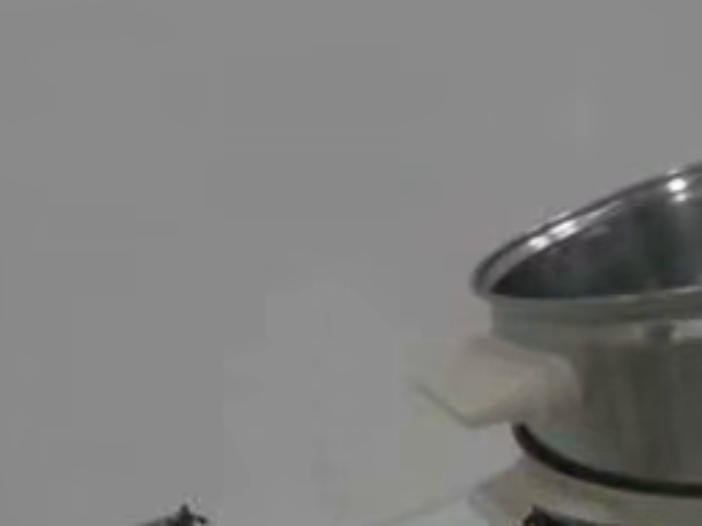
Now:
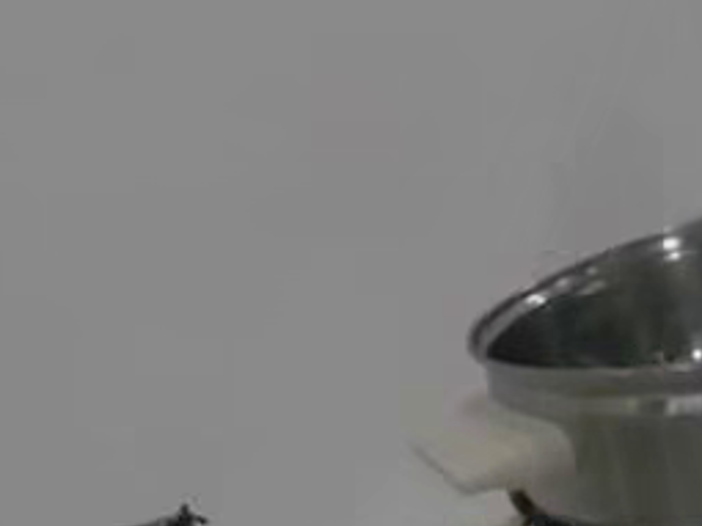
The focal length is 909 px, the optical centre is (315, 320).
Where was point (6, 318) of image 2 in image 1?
[5, 274]
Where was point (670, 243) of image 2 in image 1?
[676, 185]
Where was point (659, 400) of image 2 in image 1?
[664, 326]
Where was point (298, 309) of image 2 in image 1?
[298, 263]
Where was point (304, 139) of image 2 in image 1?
[302, 89]
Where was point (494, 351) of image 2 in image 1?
[497, 288]
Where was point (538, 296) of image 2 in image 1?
[542, 238]
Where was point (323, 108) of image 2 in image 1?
[321, 58]
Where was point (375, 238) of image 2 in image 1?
[375, 190]
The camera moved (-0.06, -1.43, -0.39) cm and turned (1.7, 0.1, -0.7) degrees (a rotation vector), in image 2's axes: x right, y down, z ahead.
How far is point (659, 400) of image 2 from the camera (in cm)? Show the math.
Same point in image 1: (664, 326)
Lens distortion: small
Without the rotation = (664, 326) rotated by (-1.7, -0.1, 0.7) degrees = (662, 357)
Parallax in y = 357 - 400 = -43 px
Pixels from centre = 357 - 320 = 37 px
Depth = (focal length · move down - pixels from centre · move ahead) / parallax = (909 · (-1.43) - 37 · (-0.39)) / (-43) = (-1299.87 - (-14.43)) / (-43) = -1285.44 / (-43) = 29.9 cm
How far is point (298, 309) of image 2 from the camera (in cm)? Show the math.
Same point in image 1: (298, 263)
Lens distortion: small
Without the rotation = (298, 263) rotated by (-1.7, -0.1, 0.7) degrees = (297, 290)
Parallax in y = 290 - 309 = -19 px
Pixels from centre = 290 - 320 = -30 px
Depth = (focal length · move down - pixels from centre · move ahead) / parallax = (909 · (-1.43) - (-30) · (-0.39)) / (-19) = (-1299.87 - 11.7) / (-19) = -1311.57 / (-19) = 69.0 cm
